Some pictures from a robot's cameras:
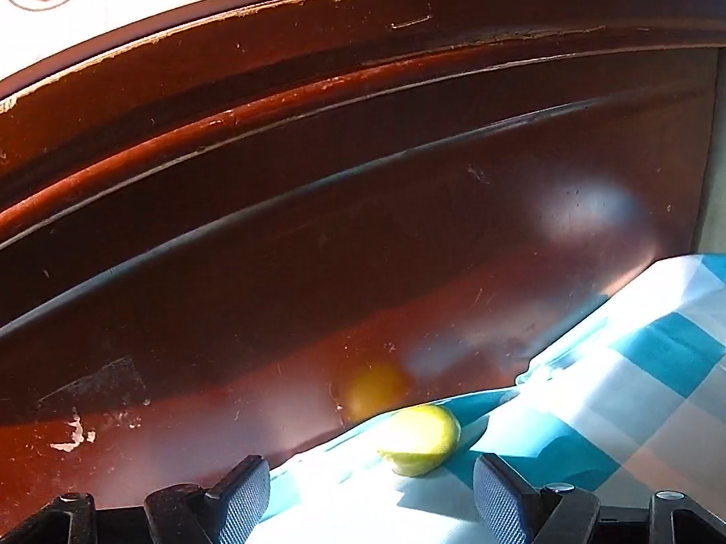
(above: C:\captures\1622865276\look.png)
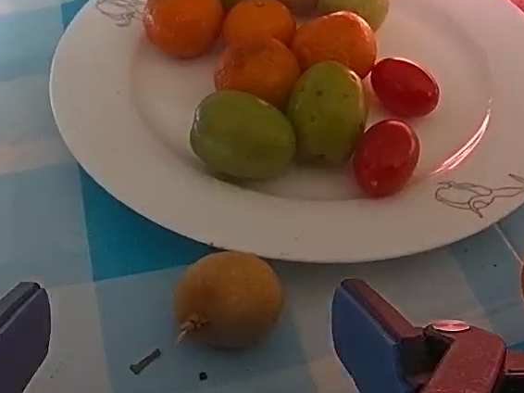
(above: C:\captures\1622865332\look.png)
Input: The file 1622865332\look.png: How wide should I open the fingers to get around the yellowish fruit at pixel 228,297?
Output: My estimate is 3cm.
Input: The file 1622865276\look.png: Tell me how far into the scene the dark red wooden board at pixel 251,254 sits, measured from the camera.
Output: The dark red wooden board at pixel 251,254 sits about 14cm away.
